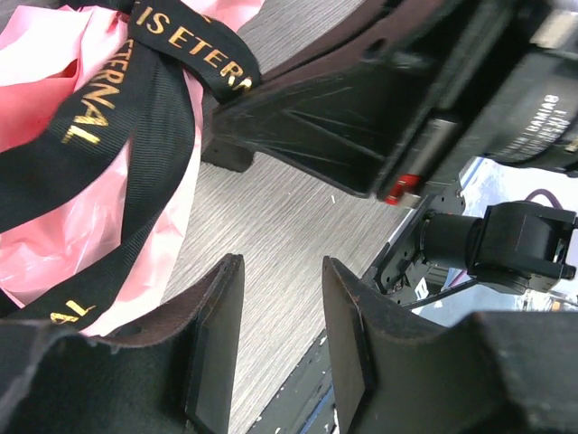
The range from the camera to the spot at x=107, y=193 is 0.143 metres.
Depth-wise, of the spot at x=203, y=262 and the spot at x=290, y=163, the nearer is the spot at x=290, y=163.
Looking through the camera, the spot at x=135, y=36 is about 0.144 metres away.
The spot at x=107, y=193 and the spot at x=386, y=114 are 0.117 metres apart.
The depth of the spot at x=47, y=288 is 0.134 metres.
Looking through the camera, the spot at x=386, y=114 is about 0.142 metres away.
